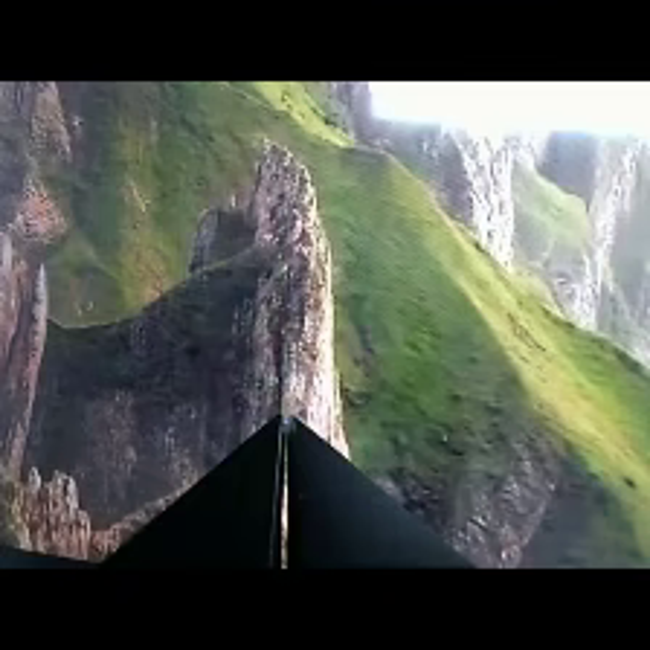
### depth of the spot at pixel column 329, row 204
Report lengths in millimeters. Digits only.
370

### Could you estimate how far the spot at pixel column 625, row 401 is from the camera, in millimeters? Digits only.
345

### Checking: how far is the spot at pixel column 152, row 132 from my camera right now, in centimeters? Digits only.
38.0

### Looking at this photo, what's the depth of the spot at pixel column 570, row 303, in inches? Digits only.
13.6

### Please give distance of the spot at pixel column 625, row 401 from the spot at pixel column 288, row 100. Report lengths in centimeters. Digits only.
24.3

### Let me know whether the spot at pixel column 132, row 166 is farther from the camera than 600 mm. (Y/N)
N

